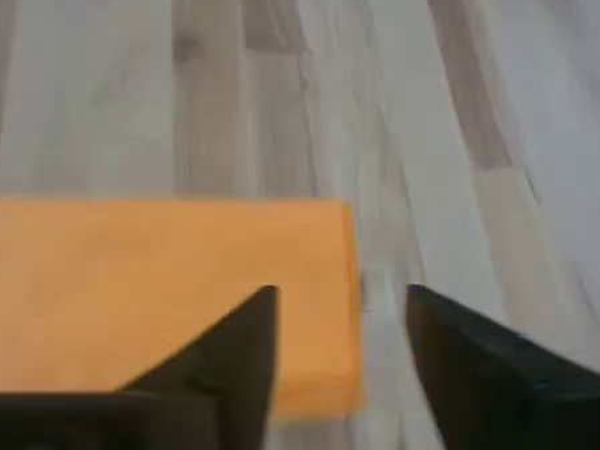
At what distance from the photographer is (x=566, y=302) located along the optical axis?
0.246 metres

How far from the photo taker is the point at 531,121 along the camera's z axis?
287 millimetres

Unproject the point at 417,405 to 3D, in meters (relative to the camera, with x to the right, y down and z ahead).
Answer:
(0.058, 0.089, 0.213)

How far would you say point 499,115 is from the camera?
0.933ft

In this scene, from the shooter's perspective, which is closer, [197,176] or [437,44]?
[197,176]

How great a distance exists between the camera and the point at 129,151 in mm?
231

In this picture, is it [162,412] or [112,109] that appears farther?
[112,109]

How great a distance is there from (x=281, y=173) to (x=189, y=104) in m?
0.066

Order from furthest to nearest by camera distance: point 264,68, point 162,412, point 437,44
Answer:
point 437,44 > point 264,68 > point 162,412

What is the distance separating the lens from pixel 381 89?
0.274 meters

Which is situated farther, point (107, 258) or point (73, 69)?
point (73, 69)

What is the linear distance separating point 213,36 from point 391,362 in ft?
0.709

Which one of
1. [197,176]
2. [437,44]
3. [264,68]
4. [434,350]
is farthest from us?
[437,44]

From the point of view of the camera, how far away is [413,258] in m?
0.239

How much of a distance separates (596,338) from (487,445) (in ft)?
0.728

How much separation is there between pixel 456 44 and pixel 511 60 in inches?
1.64

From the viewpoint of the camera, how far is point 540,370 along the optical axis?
0.208ft

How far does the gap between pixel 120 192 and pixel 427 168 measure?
0.574 ft

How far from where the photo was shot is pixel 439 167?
0.860 ft

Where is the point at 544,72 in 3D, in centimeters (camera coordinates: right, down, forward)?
(17.4, -10.8, 30.4)

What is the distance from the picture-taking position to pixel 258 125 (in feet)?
0.820

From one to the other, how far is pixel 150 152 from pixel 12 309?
100 millimetres

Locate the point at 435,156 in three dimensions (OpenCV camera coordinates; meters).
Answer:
(0.083, -0.042, 0.265)
